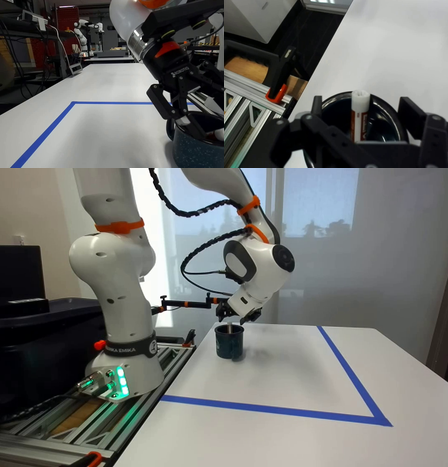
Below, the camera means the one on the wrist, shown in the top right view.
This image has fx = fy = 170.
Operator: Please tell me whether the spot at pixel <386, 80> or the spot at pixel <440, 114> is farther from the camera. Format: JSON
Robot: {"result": "spot at pixel <386, 80>"}
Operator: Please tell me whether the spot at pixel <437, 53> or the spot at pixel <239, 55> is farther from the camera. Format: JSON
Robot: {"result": "spot at pixel <239, 55>"}
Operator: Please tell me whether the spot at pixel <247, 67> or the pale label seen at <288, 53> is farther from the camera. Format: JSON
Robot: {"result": "spot at pixel <247, 67>"}
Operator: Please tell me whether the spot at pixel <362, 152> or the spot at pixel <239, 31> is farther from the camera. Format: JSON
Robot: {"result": "spot at pixel <239, 31>"}
